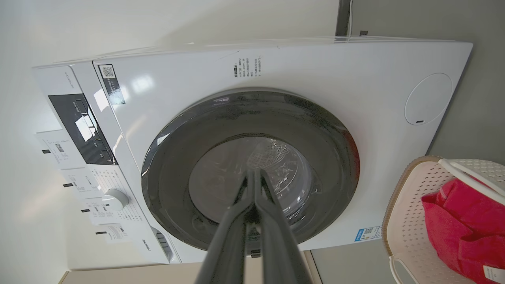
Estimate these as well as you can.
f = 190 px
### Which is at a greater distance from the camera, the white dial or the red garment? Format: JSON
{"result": "white dial"}

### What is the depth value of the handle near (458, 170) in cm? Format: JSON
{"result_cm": 28.8}

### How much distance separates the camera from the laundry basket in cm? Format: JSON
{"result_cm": 39.8}

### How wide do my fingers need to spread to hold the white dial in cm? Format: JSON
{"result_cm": 5.7}

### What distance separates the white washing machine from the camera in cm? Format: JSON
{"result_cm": 35.1}

